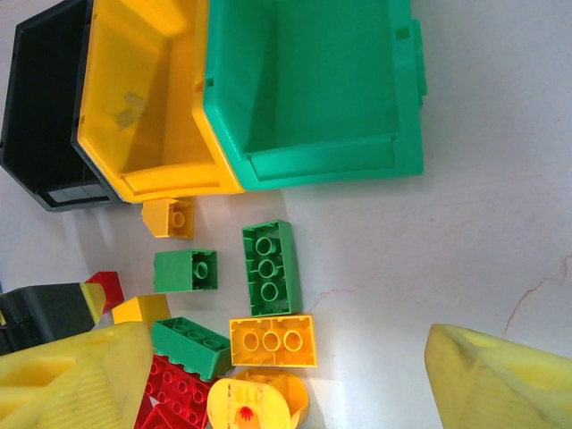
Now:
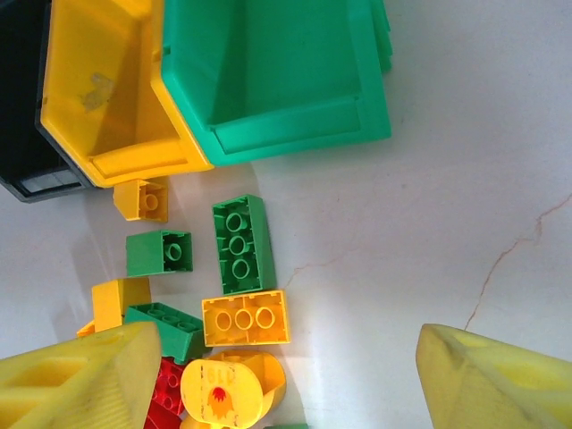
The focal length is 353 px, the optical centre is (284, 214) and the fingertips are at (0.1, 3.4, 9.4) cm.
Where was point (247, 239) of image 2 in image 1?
[276, 262]
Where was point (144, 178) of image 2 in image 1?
[173, 196]
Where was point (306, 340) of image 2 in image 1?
[330, 363]
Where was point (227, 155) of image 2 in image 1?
[260, 181]
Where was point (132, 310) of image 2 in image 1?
[158, 325]
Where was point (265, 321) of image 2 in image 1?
[293, 344]
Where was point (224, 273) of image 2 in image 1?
[253, 294]
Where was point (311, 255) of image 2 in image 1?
[337, 280]
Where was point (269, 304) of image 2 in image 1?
[297, 327]
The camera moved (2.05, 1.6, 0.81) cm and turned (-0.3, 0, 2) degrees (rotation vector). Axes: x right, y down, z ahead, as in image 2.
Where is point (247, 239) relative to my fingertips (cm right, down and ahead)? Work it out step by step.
Same point in image 1: (276, 262)
Lens distortion: small
Without the rotation = (276, 262) rotated by (0.3, 0, -2) degrees = (278, 260)
Disparity in x = 278 - 247 = 31 px
Pixels from centre = 278 - 284 = -6 px
Depth = (focal length * move right - pixels from centre * move ahead) / disparity = (353 * 2.05 - (-6) * 0.81) / 31 = (723.65 - (-4.86)) / 31 = 728.51 / 31 = 23.5 cm
Right of the camera = (x - centre x) * depth / focal length = (247 - 284) * 23.5 / 353 = -2.5 cm
Down from the camera = (y - centre y) * depth / focal length = (239 - 214) * 23.5 / 353 = 1.7 cm
Offset = (right, down, depth) - fingertips = (-2.5, 1.7, 23.5) - (0.1, 3.4, 9.4) = (-2.6, -1.7, 14.1) cm
Is that point where the fingertips would close? no
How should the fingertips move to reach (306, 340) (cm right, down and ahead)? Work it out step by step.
Same point in image 1: (330, 363)
Lens distortion: small
Without the rotation = (330, 363) rotated by (0.3, 0, -2) degrees = (335, 359)
Disparity in x = 335 - 306 = 29 px
Pixels from centre = 335 - 284 = 51 px
Depth = (focal length * move right - pixels from centre * move ahead) / disparity = (353 * 2.05 - 51 * 0.81) / 29 = (723.65 - 41.31) / 29 = 682.34 / 29 = 23.5 cm
Right of the camera = (x - centre x) * depth / focal length = (306 - 284) * 23.5 / 353 = 1.5 cm
Down from the camera = (y - centre y) * depth / focal length = (340 - 214) * 23.5 / 353 = 8.4 cm
Offset = (right, down, depth) - fingertips = (1.5, 8.4, 23.5) - (0.1, 3.4, 9.4) = (1.4, 5.0, 14.1) cm
Is that point where the fingertips would close? no
